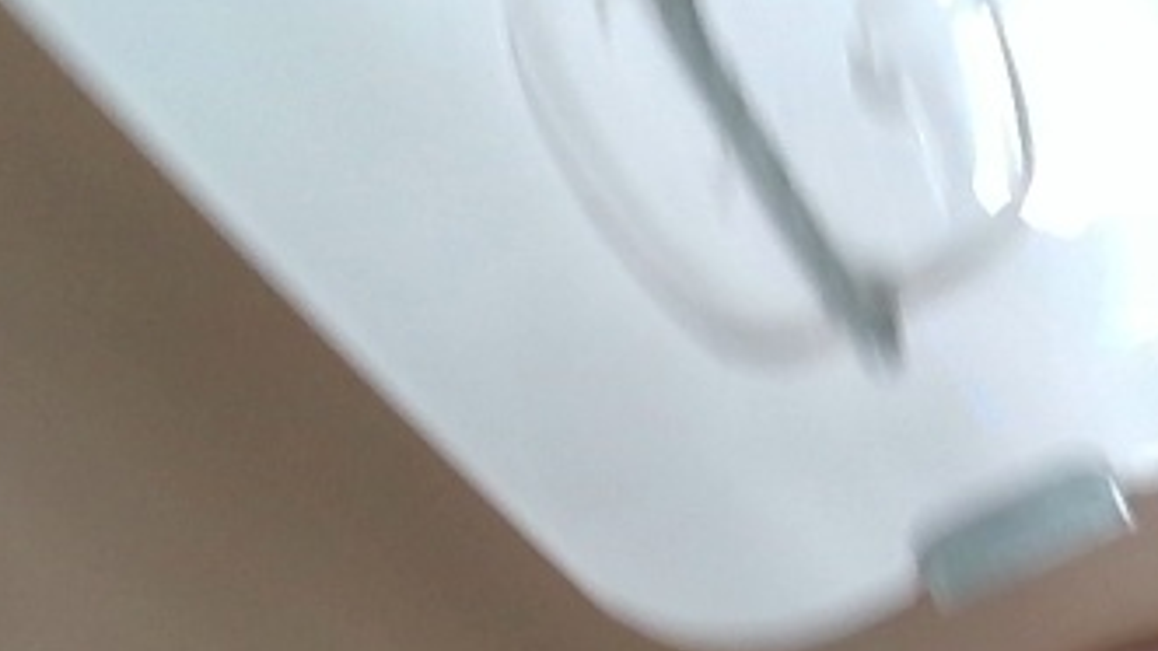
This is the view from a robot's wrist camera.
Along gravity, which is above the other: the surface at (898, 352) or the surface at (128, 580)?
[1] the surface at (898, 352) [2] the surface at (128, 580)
[1]
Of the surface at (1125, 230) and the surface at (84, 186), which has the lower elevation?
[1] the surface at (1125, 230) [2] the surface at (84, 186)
[2]
